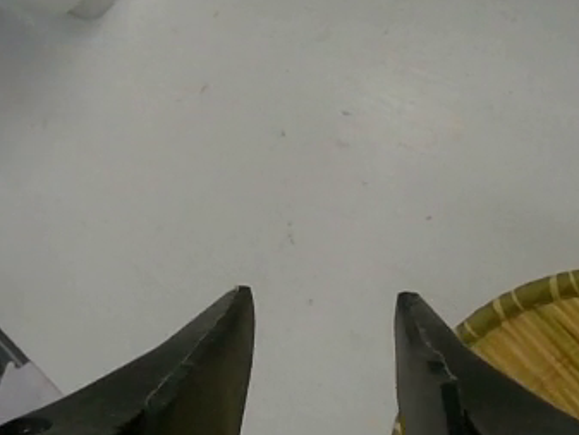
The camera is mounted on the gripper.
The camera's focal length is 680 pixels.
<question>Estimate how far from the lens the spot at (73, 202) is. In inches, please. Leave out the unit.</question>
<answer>17.5</answer>
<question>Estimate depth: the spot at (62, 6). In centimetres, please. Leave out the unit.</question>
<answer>43.4</answer>
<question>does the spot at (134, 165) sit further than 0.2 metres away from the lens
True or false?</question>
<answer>True</answer>
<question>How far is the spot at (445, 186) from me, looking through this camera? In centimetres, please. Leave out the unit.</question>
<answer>29.6</answer>
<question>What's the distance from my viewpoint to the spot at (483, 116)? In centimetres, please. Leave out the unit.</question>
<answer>29.1</answer>
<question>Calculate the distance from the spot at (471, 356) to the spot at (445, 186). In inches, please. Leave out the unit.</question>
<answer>7.9</answer>
